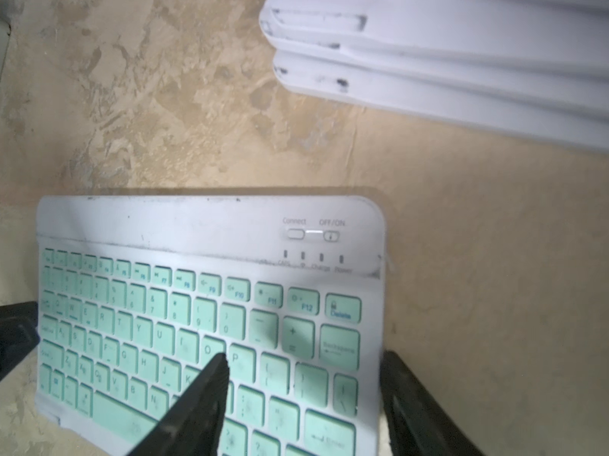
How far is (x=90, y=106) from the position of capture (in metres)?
0.174

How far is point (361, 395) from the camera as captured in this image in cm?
9.7

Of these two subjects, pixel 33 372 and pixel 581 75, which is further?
pixel 33 372

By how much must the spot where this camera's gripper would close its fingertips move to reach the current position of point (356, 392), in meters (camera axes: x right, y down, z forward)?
(0.019, 0.008, 0.002)

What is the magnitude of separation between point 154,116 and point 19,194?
0.551 feet

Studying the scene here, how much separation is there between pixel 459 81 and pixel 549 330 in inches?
3.07

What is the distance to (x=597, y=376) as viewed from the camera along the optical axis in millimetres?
76

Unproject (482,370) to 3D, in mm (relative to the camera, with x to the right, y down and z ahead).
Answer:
(60, 45, 87)

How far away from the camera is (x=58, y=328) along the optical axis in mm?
184

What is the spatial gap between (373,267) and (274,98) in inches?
3.27

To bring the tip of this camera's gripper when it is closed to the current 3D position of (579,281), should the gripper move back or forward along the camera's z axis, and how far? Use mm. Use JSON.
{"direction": "back", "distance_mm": 18}

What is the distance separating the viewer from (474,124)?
0.086 m

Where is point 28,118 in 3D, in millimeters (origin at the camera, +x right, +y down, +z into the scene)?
(-227, -84, 208)

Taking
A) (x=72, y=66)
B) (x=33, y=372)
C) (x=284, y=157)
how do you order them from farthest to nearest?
(x=33, y=372) → (x=72, y=66) → (x=284, y=157)

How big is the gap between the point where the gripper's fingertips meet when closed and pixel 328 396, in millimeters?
16

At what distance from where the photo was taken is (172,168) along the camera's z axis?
0.472 ft

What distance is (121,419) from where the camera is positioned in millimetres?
155

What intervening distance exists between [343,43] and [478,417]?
130 millimetres

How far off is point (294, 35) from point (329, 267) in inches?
3.37

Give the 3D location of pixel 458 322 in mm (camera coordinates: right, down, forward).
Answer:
(54, 31, 90)

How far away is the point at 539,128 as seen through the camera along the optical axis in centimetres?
7.9

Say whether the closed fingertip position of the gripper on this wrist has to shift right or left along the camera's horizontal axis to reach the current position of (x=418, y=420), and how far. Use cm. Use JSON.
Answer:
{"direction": "right", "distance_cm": 2.9}

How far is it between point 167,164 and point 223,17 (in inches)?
3.06

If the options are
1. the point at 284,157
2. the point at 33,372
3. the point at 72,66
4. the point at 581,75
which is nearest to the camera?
the point at 581,75

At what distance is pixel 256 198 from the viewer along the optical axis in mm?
119

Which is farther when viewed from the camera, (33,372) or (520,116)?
(33,372)

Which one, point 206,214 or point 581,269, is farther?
point 206,214
